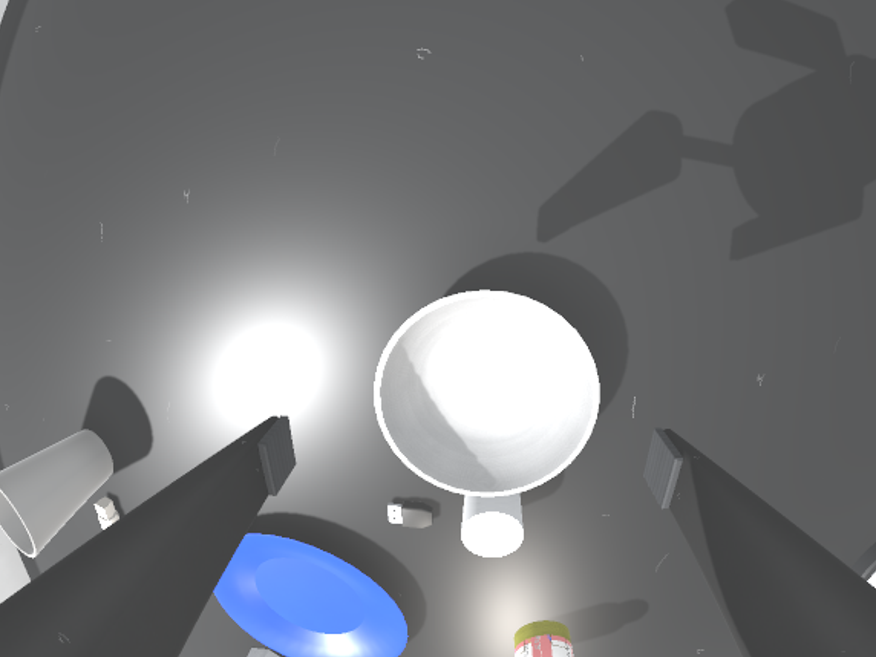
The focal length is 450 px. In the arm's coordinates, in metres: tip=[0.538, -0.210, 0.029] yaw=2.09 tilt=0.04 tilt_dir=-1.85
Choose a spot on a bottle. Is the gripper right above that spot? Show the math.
Bottle: pixel (544, 656)
Where the gripper would land: (480, 334)
Offset right in the picture ≈ 0.056 m
Offset up in the picture ≈ -0.229 m
Picture right, in the arm's axes = (cos(yaw), sin(yaw)) = (cos(2.09), sin(2.09)) = (-0.496, 0.868)
Picture up, in the arm's axes = (-sin(yaw), cos(yaw)) = (-0.868, -0.496)
Move = offset right × picture right + offset up × picture up = 0.056 × (-0.496, 0.868) + (-0.229) × (-0.868, -0.496) = (0.171, 0.162) m
Target = tip + move = (0.538, -0.210) + (0.171, 0.162) = (0.709, -0.048) m
Length of the move = √(0.171² + 0.162²) = 0.236 m
Lined up (within 0.02 m)? 0.236 ≥ 0.02, so no
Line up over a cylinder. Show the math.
Cylinder: pixel (492, 524)
Where the gripper would land: (480, 334)
Offset right in the picture ≈ 0.011 m
Offset up in the picture ≈ -0.094 m
Picture right, in the arm's axes = (cos(yaw), sin(yaw)) = (cos(2.09), sin(2.09)) = (-0.496, 0.868)
Picture up, in the arm's axes = (-sin(yaw), cos(yaw)) = (-0.868, -0.496)
Move = offset right × picture right + offset up × picture up = 0.011 × (-0.496, 0.868) + (-0.094) × (-0.868, -0.496) = (0.076, 0.056) m
Target = tip + move = (0.538, -0.210) + (0.076, 0.056) = (0.614, -0.154) m
Length of the move = √(0.076² + 0.056²) = 0.094 m
Lined up to begin with (within 0.02 m)? 0.094 ≥ 0.02, so no
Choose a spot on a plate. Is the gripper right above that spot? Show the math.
Plate: pixel (310, 605)
Where the gripper would land: (480, 334)
Offset right in the picture ≈ -0.127 m
Offset up in the picture ≈ -0.233 m
Picture right, in the arm's axes = (cos(yaw), sin(yaw)) = (cos(2.09), sin(2.09)) = (-0.496, 0.868)
Picture up, in the arm's axes = (-sin(yaw), cos(yaw)) = (-0.868, -0.496)
Move = offset right × picture right + offset up × picture up = -0.127 × (-0.496, 0.868) + (-0.233) × (-0.868, -0.496) = (0.265, 0.005) m
Target = tip + move = (0.538, -0.210) + (0.265, 0.005) = (0.803, -0.205) m
Length of the move = √(0.265² + 0.005²) = 0.265 m
Lined up (within 0.02 m)? 0.265 ≥ 0.02, so no
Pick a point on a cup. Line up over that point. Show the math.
Cup: pixel (48, 489)
Where the gripper would land: (480, 334)
Offset right in the picture ≈ -0.300 m
Offset up in the picture ≈ -0.111 m
Picture right, in the arm's axes = (cos(yaw), sin(yaw)) = (cos(2.09), sin(2.09)) = (-0.496, 0.868)
Picture up, in the arm's axes = (-sin(yaw), cos(yaw)) = (-0.868, -0.496)
Move = offset right × picture right + offset up × picture up = -0.300 × (-0.496, 0.868) + (-0.111) × (-0.868, -0.496) = (0.245, -0.205) m
Target = tip + move = (0.538, -0.210) + (0.245, -0.205) = (0.783, -0.415) m
Length of the move = √(0.245² + (-0.205)²) = 0.319 m
Lined up to begin with (within 0.02 m)? 0.319 ≥ 0.02, so no
